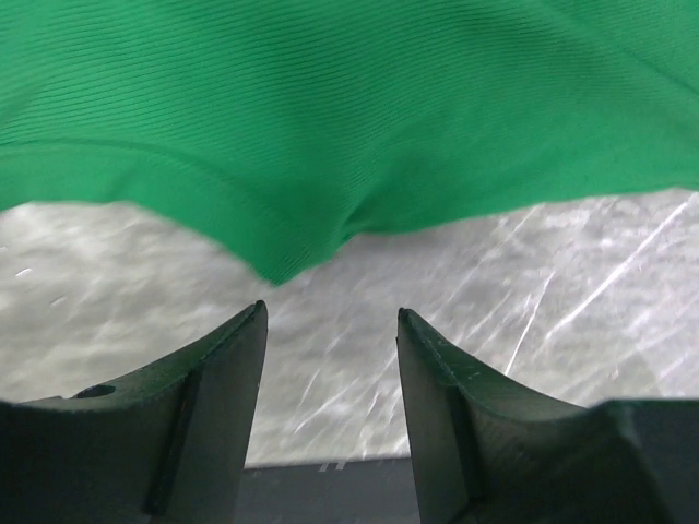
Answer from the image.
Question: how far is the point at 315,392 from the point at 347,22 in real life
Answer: About 0.175 metres

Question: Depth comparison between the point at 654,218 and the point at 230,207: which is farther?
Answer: The point at 654,218

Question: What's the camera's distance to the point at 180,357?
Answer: About 0.096 metres

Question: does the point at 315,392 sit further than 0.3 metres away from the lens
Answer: No

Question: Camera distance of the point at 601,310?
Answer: About 0.248 metres

